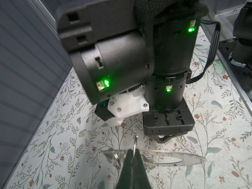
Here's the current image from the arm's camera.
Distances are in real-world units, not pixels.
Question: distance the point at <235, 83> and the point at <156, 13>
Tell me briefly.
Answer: About 13.4 inches, straight-line.

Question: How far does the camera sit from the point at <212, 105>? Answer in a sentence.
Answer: The camera is 10.3 inches from the point at <212, 105>.

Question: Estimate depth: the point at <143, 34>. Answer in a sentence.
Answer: That's 3.1 inches.

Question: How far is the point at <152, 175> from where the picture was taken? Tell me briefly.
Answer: About 9.2 inches from the camera.

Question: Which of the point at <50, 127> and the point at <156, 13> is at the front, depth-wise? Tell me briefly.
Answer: The point at <156, 13>, by the look of it.

